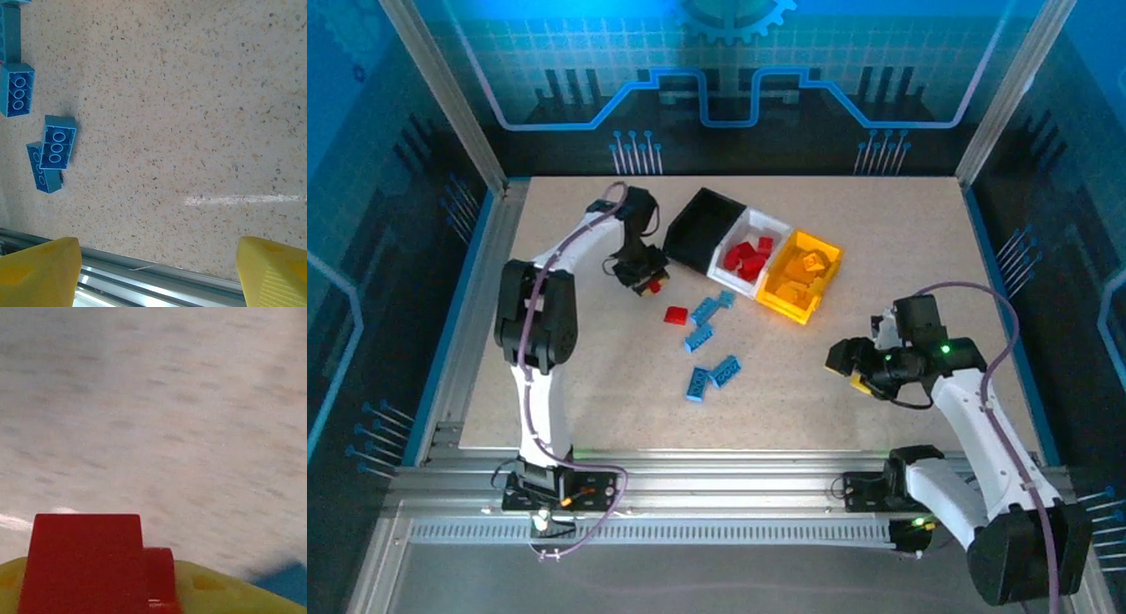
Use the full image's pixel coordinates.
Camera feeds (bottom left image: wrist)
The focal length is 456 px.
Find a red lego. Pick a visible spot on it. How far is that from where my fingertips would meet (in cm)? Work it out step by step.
Where the fingertips would meet: at (100, 585), depth ≈ 9.3 cm
Red lego: at (92, 606), depth ≈ 6.7 cm
Forward = object depth − fingertip depth = 6.7 − 9.3 = -2.6 cm
Right of the fingertips ≈ -0.2 cm
Down from the fingertips ≈ -0.6 cm
Distance = √(forward² + right² + down²) = √((-2.6)² + (-0.2)² + (-0.6)²) = 2.7 cm
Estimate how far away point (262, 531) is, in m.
0.165
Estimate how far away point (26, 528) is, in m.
0.143
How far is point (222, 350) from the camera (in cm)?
12.8
